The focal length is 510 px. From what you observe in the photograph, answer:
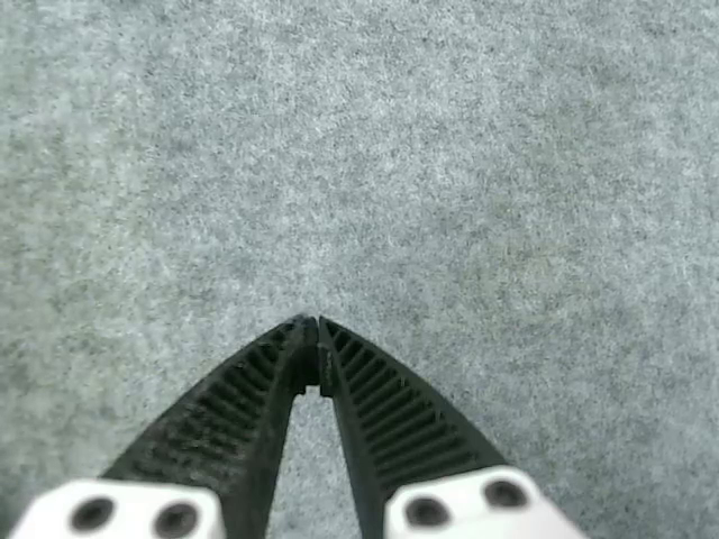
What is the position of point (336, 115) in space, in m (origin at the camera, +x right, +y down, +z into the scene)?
(-0.006, -0.052, 0.181)

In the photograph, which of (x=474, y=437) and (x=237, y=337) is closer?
(x=474, y=437)

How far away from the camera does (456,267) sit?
175mm

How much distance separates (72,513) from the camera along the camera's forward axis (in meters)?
0.072

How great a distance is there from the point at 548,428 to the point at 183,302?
0.413 feet

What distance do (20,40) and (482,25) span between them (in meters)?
0.164

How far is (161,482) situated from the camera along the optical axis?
0.080 metres

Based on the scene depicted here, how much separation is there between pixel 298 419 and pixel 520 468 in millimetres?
73

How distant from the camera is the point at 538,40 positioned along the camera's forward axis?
194 millimetres

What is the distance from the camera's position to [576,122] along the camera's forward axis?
0.190m

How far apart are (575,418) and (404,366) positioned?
9.0 cm

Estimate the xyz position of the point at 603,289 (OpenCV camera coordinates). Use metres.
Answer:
(0.087, 0.009, 0.179)

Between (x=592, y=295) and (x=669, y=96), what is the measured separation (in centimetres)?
8.6

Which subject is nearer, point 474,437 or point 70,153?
point 474,437

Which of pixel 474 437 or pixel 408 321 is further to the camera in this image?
pixel 408 321

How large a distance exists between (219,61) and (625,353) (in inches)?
6.80

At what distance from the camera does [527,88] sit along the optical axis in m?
0.190

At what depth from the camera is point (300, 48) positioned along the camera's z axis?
184 millimetres

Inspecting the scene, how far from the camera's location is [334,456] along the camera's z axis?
0.162 m

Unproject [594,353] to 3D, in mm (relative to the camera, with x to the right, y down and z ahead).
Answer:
(82, 31, 174)

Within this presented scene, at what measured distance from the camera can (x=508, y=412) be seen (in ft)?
0.551
